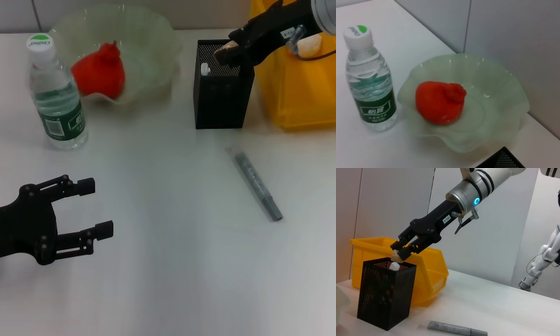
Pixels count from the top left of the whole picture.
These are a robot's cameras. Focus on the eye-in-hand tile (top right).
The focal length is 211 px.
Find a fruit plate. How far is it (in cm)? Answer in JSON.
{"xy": [504, 105], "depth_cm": 39.3}
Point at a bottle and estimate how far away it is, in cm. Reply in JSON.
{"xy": [369, 77], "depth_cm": 28.1}
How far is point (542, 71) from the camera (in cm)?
35.3
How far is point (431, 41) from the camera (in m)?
0.56
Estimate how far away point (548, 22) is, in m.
0.31
